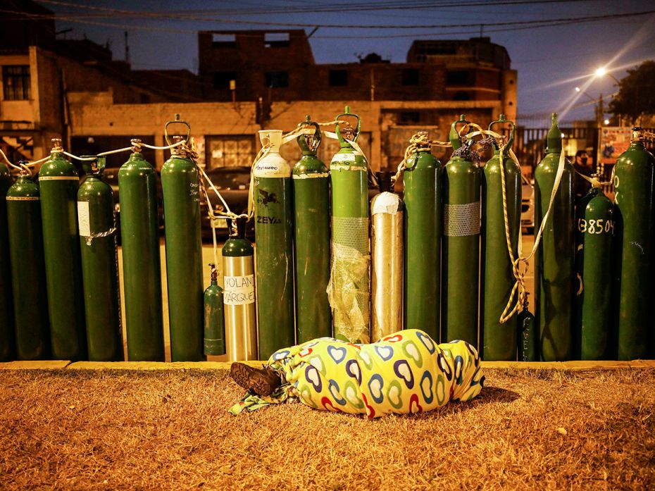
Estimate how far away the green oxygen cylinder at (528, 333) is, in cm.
305.3
